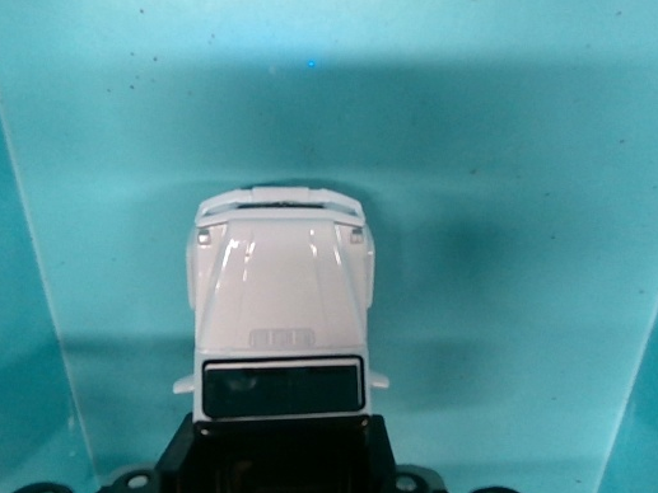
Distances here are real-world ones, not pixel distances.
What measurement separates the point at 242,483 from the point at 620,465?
163 mm

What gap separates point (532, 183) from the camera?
0.158 metres

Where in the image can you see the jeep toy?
(280,301)

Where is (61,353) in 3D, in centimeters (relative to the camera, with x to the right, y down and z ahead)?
(-10.0, 4.0, 17.9)

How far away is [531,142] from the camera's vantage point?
0.503 ft

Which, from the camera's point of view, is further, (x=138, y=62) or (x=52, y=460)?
(x=52, y=460)

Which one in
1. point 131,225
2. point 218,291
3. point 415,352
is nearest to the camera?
point 218,291

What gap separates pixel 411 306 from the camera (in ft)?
0.576

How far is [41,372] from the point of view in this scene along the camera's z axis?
16.8 centimetres

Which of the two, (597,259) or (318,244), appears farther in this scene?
(597,259)

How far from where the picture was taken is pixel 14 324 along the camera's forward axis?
6.04 inches

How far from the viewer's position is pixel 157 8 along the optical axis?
13.7cm

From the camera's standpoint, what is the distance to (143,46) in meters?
0.140

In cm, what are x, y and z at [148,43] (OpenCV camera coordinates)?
(-5.1, -5.8, 14.0)

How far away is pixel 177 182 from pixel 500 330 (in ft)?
0.408

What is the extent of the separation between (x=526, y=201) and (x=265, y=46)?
0.094 meters

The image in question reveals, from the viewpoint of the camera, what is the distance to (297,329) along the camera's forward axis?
0.125 metres

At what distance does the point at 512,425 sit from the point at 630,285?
0.071 m
